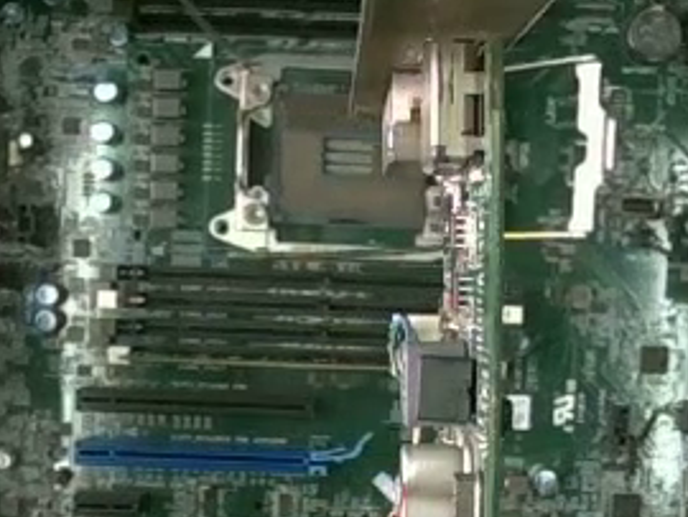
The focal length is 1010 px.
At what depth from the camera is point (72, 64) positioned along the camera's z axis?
1.278ft

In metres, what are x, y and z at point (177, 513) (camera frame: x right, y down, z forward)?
(-0.065, 0.099, 0.382)

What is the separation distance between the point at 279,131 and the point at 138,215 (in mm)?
62

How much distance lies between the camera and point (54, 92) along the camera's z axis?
1.277 ft

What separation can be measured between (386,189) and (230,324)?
78 millimetres

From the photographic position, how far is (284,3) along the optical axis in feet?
1.271

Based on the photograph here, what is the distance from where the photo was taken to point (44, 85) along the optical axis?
0.390m

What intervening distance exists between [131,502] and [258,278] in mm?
98

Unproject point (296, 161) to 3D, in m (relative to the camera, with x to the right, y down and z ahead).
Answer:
(-0.018, -0.036, 0.386)

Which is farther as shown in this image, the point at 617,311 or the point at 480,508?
the point at 617,311

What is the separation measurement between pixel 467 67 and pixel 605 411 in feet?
0.916

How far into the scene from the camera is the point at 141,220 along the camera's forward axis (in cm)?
38.7

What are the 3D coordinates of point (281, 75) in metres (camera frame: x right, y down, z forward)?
(-0.023, -0.068, 0.387)

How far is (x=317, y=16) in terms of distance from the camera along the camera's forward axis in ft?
1.273

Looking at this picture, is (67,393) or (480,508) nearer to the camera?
(480,508)

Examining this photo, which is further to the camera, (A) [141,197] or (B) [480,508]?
(A) [141,197]

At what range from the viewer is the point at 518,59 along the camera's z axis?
38.8 cm

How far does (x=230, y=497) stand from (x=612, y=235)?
0.585ft

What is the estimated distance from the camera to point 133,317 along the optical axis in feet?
1.252

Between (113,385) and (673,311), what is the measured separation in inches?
8.54

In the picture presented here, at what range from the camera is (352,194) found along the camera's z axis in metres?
0.385
